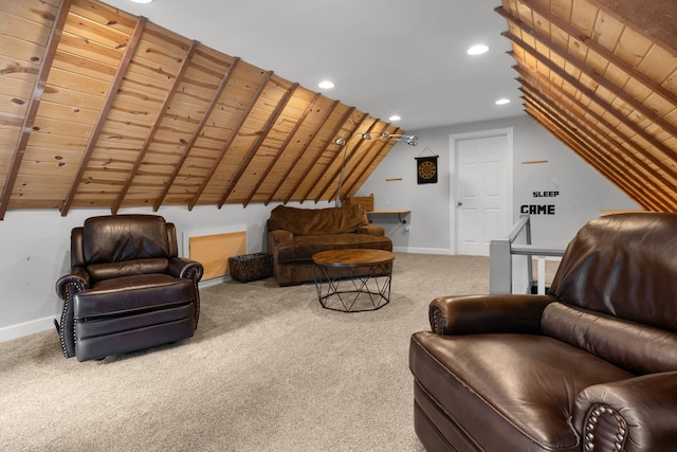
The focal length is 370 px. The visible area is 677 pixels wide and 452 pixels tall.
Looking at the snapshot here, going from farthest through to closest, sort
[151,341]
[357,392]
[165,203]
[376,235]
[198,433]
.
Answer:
[376,235], [165,203], [151,341], [357,392], [198,433]

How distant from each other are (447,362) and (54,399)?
7.05 ft

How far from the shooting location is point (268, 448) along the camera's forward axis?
5.25 feet

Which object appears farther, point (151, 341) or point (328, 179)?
point (328, 179)

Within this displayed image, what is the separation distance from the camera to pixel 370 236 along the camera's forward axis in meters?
5.20

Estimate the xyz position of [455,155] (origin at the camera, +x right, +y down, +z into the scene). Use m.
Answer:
(2.07, -1.26, 6.48)

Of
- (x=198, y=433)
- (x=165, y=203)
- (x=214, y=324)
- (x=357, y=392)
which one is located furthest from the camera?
(x=165, y=203)

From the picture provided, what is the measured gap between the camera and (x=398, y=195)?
705cm

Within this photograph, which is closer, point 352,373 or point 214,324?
point 352,373

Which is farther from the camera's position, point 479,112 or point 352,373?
point 479,112

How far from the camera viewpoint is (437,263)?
5.81 m

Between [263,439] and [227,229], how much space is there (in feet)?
11.8

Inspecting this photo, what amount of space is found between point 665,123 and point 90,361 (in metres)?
4.02

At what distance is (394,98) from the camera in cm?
462

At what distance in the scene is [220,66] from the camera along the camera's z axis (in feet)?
10.6

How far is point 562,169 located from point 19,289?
673 cm

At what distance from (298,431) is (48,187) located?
2985mm

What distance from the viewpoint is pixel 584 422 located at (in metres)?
0.90

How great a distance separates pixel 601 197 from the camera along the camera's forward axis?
5340 millimetres

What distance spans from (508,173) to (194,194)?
4.85 meters

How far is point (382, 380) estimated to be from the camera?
217 cm

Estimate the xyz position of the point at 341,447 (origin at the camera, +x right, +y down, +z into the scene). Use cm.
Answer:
(1, 96, 160)

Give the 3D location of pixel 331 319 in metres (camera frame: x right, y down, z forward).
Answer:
(-0.06, 0.84, 3.29)
